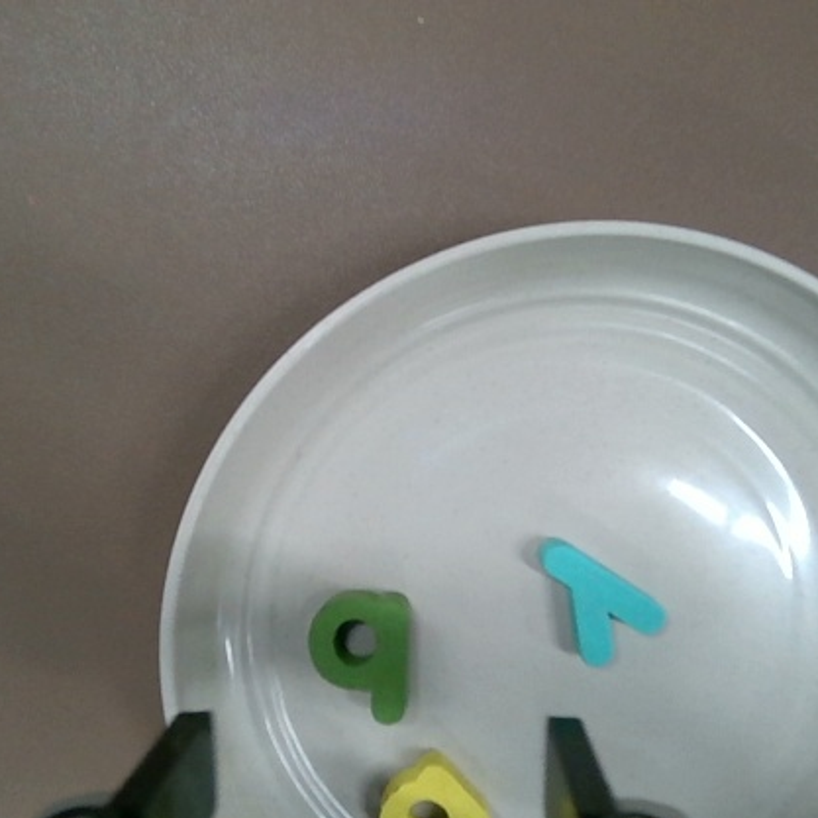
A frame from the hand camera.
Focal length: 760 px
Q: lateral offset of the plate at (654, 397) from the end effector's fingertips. right 6.5 centimetres
